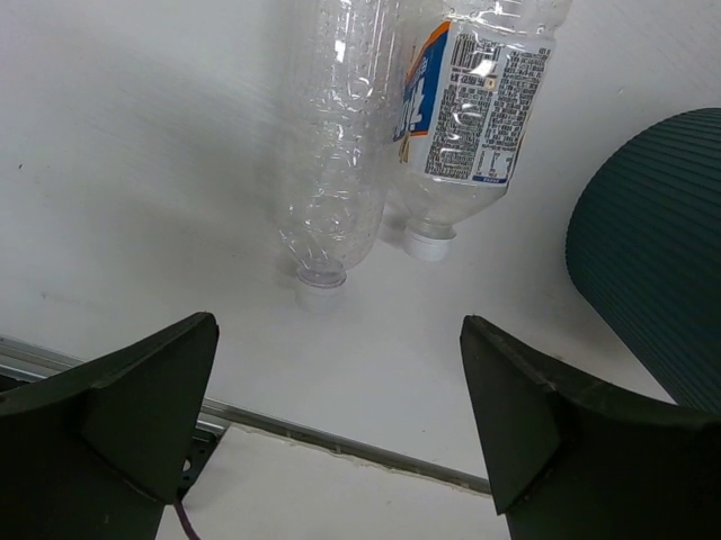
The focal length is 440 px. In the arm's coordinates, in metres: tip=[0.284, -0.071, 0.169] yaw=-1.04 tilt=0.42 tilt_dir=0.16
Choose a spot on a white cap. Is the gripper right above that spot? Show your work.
White cap: at (429, 250)
Spot straight below the gripper: (307, 186)
Gap right in the picture: about 0.070 m
Gap up in the picture: about -0.031 m
Picture right, in the arm's axes = (cos(yaw), sin(yaw)) = (cos(-1.04), sin(-1.04)) = (0.506, -0.862)
Picture up, in the arm's axes = (-sin(yaw), cos(yaw)) = (0.862, 0.506)
Move = gap right * picture right + gap up * picture up = 0.070 * (0.506, -0.862) + (-0.031) * (0.862, 0.506) = (0.009, -0.076) m
New position = tip + move = (0.284, -0.071) + (0.009, -0.076) = (0.293, -0.147) m
Distance to move = sqrt(0.009^2 + (-0.076)^2) = 0.077 m
Lined up (within 0.02 m)? 0.077 >= 0.02, so no
